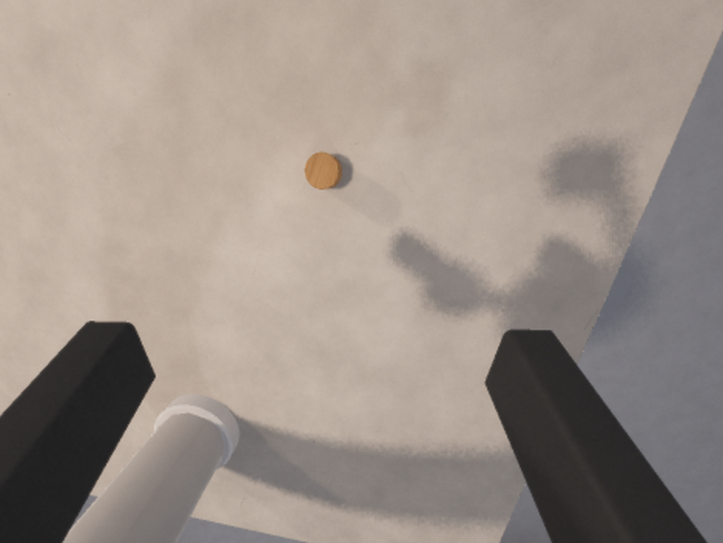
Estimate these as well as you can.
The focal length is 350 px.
Q: Quick sanity check: the spot at pixel 80,74 more than 60 cm out from the camera?
Options: Yes | No
A: No
Q: Please report the distance between the lens and the cylinder at 322,170.
Options: 50.2 cm | 90.5 cm | 27.8 cm | 163.5 cm
A: 27.8 cm
Q: How far does the spot at pixel 666,391 lie from the point of view of this shot?
Options: 130.6 cm | 254.7 cm
A: 130.6 cm
